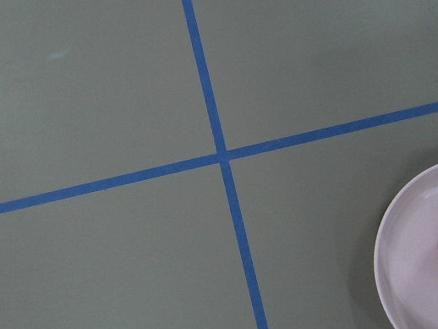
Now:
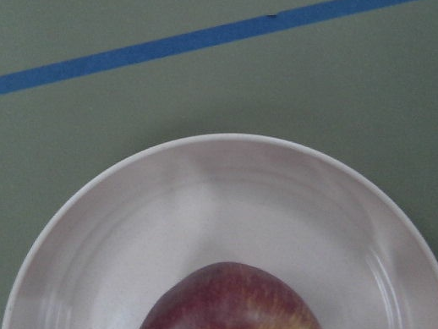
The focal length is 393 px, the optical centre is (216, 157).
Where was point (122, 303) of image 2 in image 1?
[412, 241]
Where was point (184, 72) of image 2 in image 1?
[434, 124]
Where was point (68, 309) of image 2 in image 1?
[388, 244]
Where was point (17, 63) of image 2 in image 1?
[347, 119]
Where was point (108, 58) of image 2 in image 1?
[394, 117]
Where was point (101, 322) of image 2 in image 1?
[402, 251]
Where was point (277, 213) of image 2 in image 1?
out of view
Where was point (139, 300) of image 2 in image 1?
[420, 240]
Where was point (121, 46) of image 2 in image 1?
[400, 110]
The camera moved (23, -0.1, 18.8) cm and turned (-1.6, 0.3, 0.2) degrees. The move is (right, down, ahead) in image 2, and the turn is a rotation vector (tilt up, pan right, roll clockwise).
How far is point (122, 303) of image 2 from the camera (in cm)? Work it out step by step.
Match in image 1: (412, 241)
Lens distortion: small
With the camera's turn undone = (412, 241) rotated by (1.6, -0.3, -0.2) degrees = (409, 229)
Shift in x = 409 - 122 = 287 px
Pixels from centre = 409 - 216 = 193 px
Depth = (focal length * move right - pixels from centre * move ahead) / shift = (393 * 23 - 193 * 18.8) / 287 = (9039 - 3628.4) / 287 = 5410.6 / 287 = 18.9 cm
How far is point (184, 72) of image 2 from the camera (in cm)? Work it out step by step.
Match in image 1: (434, 124)
Lens distortion: small
With the camera's turn undone = (434, 124) rotated by (1.6, -0.3, -0.2) degrees = (432, 112)
Shift in x = 432 - 184 = 248 px
Pixels from centre = 432 - 216 = 216 px
Depth = (focal length * move right - pixels from centre * move ahead) / shift = (393 * 23 - 216 * 18.8) / 248 = (9039 - 4060.8) / 248 = 4978.2 / 248 = 20.1 cm
